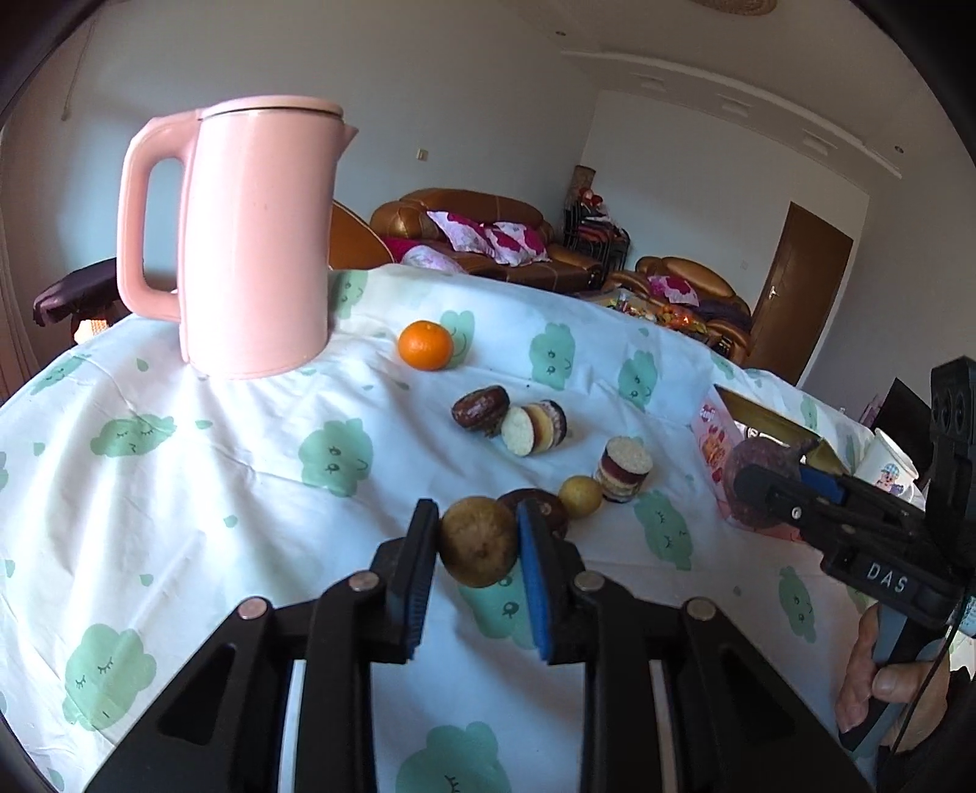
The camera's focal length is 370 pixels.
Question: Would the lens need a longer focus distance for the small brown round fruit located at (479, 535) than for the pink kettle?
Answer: no

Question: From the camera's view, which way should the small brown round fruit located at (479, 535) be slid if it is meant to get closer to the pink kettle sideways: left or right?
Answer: left

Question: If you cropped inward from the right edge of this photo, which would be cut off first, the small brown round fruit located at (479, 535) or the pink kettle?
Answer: the small brown round fruit

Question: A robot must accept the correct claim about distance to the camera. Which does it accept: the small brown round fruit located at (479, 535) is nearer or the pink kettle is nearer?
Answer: the small brown round fruit is nearer

